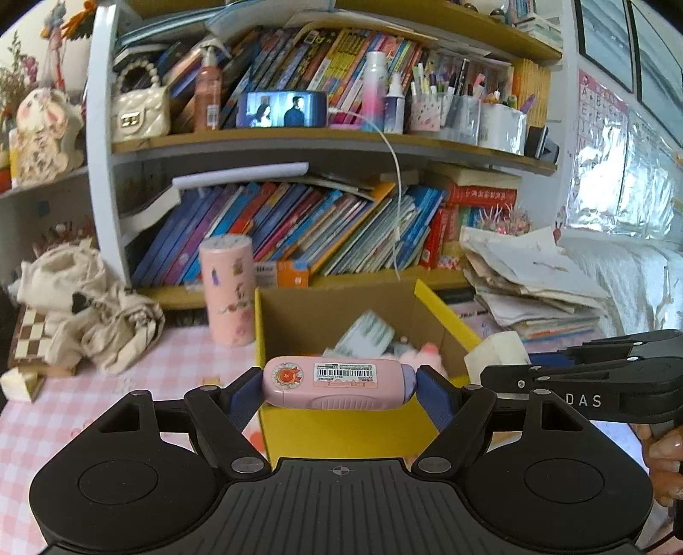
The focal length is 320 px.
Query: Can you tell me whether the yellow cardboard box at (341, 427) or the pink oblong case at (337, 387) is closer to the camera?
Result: The pink oblong case is the nearer one.
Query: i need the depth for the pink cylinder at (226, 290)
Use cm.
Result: Maybe 44.6 cm.
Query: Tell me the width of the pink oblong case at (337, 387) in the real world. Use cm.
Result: It's about 2.4 cm across.
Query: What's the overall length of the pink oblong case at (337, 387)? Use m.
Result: It's 0.068 m long.
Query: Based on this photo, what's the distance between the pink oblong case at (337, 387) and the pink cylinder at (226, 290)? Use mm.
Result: roughly 356 mm
